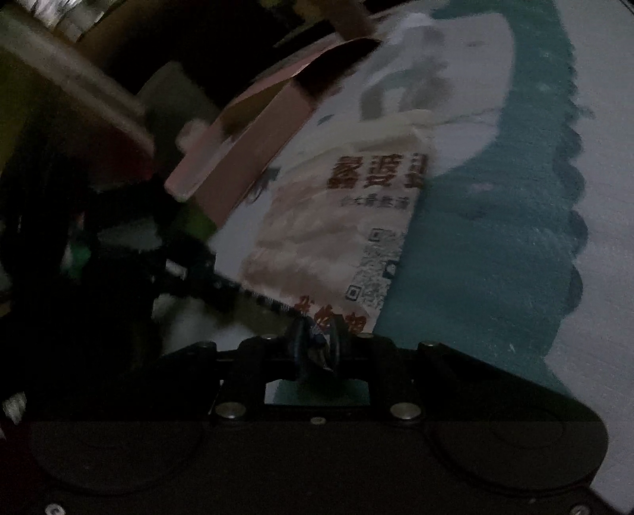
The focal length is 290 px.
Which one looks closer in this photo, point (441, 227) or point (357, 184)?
point (441, 227)

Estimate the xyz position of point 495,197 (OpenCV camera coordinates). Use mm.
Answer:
(102, -34, 146)

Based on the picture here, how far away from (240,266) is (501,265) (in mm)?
231

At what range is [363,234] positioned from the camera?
18.1 centimetres

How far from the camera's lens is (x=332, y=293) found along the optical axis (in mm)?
178

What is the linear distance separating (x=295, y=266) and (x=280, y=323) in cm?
4.2

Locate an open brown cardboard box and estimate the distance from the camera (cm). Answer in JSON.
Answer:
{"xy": [258, 131], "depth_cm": 35.8}

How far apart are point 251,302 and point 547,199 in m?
0.225

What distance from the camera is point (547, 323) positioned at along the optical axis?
0.096m

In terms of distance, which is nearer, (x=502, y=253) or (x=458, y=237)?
(x=502, y=253)

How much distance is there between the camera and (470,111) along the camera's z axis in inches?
7.60

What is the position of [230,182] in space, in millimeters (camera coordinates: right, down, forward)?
(-116, -96, 364)

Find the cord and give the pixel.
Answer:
(258, 297)

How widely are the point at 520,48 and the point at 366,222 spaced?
0.260 meters

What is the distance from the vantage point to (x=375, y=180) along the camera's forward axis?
193 millimetres

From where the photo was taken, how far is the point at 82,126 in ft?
2.380

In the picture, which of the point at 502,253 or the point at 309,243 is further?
the point at 309,243

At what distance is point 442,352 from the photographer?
8.2cm

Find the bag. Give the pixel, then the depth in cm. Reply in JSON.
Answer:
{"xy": [325, 230], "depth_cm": 20.4}

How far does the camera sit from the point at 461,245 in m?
0.146
